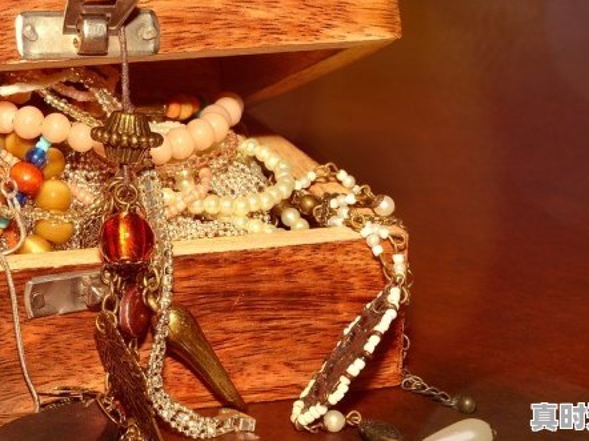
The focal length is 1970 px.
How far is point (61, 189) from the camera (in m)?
0.546
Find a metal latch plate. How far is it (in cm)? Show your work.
Position in the image: (64, 45)
Opposite edges: (17, 36), (160, 36)
Size in pixels = 160 − 17 = 143 px
Real size ≈ 3.5 cm
Depth = focal length × real size / size in pixels = 1970 × 3.5 / 143 = 48.2 cm
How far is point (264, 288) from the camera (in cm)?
51.0
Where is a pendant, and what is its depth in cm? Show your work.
Position in the image: (200, 356)
Opposite edges: (169, 307), (239, 409)
Size in pixels = √((239 − 169)² + (409 − 307)²) = 124 px
Real size ≈ 3.2 cm
Depth = focal length × real size / size in pixels = 1970 × 3.2 / 124 = 50.8 cm
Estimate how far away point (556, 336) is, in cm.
55.2
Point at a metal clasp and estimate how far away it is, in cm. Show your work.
Position in the image: (89, 23)
Opposite edges: (16, 36), (153, 12)
Size in pixels = √((153 − 16)² + (36 − 12)²) = 139 px
Real size ≈ 3.5 cm
Depth = focal length × real size / size in pixels = 1970 × 3.5 / 139 = 49.6 cm
